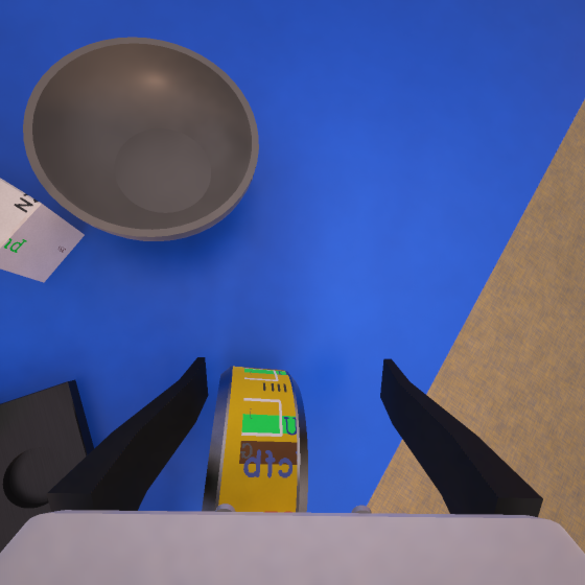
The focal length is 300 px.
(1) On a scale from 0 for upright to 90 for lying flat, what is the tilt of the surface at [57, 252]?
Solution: approx. 0 degrees
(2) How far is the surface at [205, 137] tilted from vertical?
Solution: approx. 55 degrees
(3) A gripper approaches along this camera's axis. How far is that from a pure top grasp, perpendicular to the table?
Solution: approx. 15 degrees
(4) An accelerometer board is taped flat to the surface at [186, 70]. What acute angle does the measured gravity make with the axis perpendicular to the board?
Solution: approx. 76 degrees
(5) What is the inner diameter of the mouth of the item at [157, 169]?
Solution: approx. 10 centimeters
